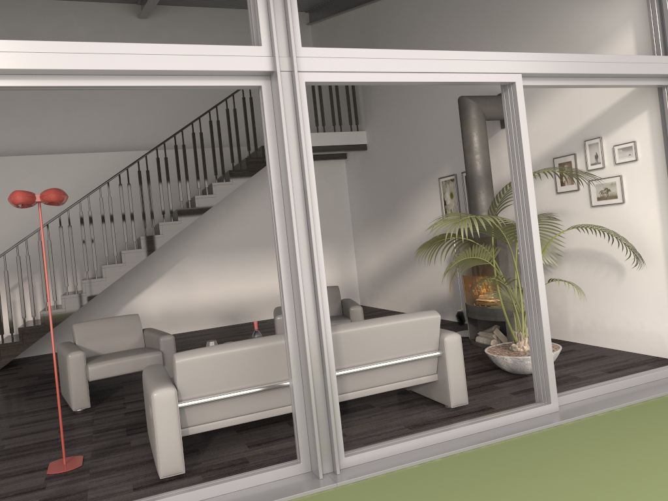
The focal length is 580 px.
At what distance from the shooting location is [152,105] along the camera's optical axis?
10.4 meters

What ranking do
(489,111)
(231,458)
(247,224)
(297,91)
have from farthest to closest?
(247,224) → (489,111) → (231,458) → (297,91)

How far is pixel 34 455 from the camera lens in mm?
4030

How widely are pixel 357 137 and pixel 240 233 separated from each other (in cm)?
255

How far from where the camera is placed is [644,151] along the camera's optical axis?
4801mm

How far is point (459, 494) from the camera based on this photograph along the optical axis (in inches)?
109

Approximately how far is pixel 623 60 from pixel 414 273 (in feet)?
16.3

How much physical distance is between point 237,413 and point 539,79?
2949mm

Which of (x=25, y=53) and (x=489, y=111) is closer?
(x=25, y=53)

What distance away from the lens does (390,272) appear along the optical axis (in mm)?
9334

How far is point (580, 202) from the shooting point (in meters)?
5.49

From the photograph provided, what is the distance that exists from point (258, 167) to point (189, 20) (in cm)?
369

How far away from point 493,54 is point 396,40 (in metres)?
5.06

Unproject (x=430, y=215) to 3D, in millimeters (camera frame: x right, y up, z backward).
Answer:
(1338, 174, -8036)

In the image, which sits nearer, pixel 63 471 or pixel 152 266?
pixel 63 471

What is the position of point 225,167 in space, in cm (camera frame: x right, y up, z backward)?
(-184, 103, -981)

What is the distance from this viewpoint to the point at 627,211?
5015 mm

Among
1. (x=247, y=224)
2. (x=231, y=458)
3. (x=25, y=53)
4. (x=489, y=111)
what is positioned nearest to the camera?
(x=25, y=53)

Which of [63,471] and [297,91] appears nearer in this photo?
[297,91]

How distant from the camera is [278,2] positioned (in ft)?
10.4

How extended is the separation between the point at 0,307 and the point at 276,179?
617 cm

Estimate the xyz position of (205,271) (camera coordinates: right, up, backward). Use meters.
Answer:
(-2.14, -0.72, -9.60)

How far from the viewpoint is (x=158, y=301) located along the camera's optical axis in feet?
30.5
